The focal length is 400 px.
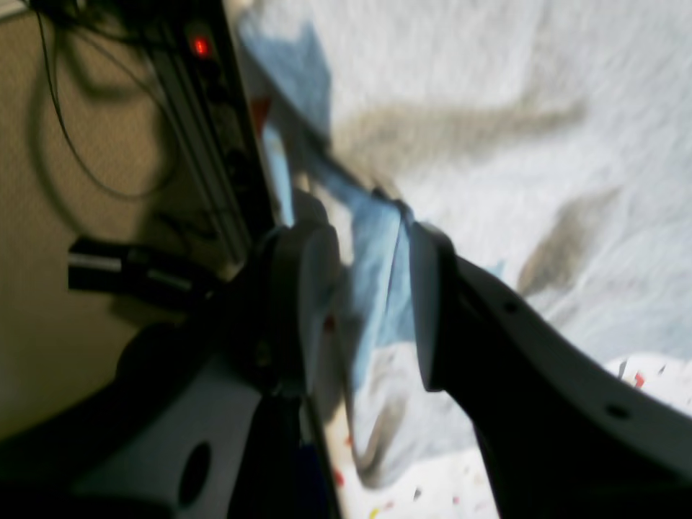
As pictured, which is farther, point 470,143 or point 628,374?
point 628,374

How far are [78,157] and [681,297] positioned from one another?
902mm

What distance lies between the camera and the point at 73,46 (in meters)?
0.677

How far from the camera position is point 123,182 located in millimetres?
792

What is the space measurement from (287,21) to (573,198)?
144 mm

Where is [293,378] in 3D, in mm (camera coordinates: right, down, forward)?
(-12, 27, 89)

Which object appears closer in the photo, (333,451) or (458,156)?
(458,156)

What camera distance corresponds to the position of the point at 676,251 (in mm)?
215

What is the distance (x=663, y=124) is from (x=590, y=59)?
0.196 ft

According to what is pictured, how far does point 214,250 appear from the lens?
902mm

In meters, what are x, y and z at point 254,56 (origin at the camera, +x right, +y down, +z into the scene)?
(-0.026, -0.058, 0.113)

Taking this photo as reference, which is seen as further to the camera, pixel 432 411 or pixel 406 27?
pixel 432 411

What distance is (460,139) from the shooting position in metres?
0.148

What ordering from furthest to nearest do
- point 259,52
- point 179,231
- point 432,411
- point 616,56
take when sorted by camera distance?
point 179,231 > point 432,411 > point 616,56 > point 259,52

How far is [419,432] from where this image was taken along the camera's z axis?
0.216 m

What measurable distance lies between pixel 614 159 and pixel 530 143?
0.054 m

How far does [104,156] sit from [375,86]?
2.622 ft

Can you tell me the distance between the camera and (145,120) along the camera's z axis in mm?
754

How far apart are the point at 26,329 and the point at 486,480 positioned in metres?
0.986

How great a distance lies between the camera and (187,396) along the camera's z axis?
6.2cm

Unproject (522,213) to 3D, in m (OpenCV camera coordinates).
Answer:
(0.080, -0.021, 0.177)

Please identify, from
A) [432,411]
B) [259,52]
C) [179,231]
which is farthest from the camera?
[179,231]

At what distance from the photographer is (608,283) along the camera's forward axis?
0.686 feet
